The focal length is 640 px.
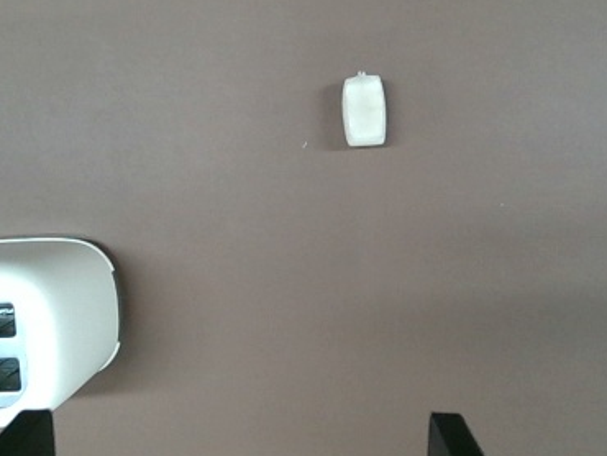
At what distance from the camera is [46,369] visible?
47.4cm

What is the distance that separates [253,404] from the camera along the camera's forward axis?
0.632 meters

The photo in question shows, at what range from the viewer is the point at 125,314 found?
2.048 ft

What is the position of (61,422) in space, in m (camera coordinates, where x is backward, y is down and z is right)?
(-0.634, 0.195, -0.244)

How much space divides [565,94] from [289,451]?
17.22 inches

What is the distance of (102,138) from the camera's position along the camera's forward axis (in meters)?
0.609

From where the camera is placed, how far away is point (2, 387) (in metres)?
0.495

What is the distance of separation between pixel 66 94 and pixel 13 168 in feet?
0.294

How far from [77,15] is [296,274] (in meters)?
0.327

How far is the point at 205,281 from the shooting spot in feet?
2.039

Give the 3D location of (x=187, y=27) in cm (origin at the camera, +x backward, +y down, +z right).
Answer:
(-59.9, -19.3, -11.1)

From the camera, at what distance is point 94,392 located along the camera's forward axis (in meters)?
0.631

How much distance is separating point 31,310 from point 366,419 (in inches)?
13.29

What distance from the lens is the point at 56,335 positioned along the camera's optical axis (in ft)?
1.558

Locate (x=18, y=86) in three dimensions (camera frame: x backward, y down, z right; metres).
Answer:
(-0.604, -0.138, -0.278)

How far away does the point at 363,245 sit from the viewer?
2.029 feet

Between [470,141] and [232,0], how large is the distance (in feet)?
0.865

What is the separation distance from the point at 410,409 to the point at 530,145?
28.1 cm
